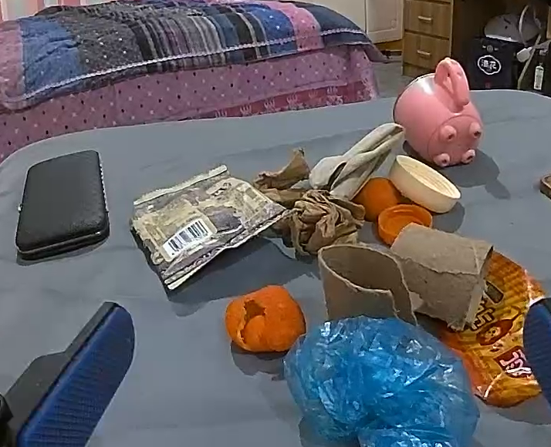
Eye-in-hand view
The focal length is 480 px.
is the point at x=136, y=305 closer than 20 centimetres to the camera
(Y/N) N.
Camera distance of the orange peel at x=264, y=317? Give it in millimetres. 253 millimetres.
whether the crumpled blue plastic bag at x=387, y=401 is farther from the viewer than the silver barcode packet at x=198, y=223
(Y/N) N.
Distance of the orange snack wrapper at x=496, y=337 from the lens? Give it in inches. 9.1 inches.
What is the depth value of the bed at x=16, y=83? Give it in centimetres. 99.4 centimetres.
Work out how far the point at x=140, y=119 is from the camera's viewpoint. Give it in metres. 1.162 metres.
